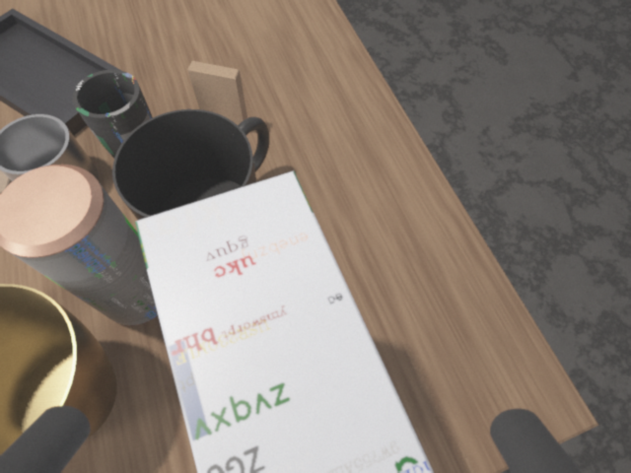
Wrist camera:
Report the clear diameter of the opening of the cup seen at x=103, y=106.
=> 4.3 cm.
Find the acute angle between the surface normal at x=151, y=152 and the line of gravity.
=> 89 degrees.
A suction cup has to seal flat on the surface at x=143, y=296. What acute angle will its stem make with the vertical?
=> 90 degrees.
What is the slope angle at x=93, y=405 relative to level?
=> 82 degrees.
